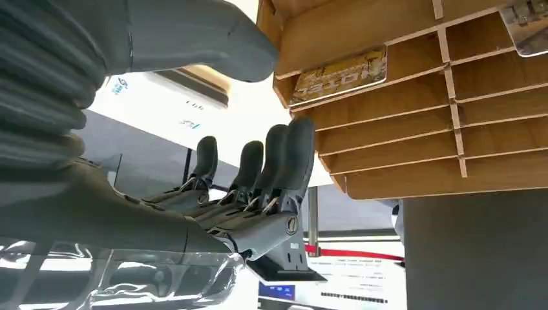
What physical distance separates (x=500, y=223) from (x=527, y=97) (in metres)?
0.127

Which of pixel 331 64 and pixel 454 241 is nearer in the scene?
pixel 331 64

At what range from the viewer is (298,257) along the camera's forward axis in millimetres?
1419

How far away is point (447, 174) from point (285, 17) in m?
0.173

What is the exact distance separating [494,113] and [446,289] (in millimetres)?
161

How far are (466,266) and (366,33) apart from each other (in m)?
0.218

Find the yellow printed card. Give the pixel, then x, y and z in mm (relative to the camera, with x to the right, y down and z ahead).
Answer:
(339, 75), at (36, -45, 154)

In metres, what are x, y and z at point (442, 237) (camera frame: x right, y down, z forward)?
(0.156, 0.076, 0.258)

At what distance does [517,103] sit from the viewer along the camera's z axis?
16.6cm

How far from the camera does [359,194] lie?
9.99 inches

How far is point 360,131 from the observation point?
0.218 m

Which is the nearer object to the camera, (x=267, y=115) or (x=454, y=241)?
(x=454, y=241)

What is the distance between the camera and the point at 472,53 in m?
0.146

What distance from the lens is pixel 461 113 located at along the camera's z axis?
0.179 meters

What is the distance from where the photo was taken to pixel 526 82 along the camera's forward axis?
149 millimetres

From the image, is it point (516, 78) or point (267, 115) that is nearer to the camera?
point (516, 78)

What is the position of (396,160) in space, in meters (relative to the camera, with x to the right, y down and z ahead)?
(0.095, 0.003, 0.218)

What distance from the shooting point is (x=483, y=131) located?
0.192 meters
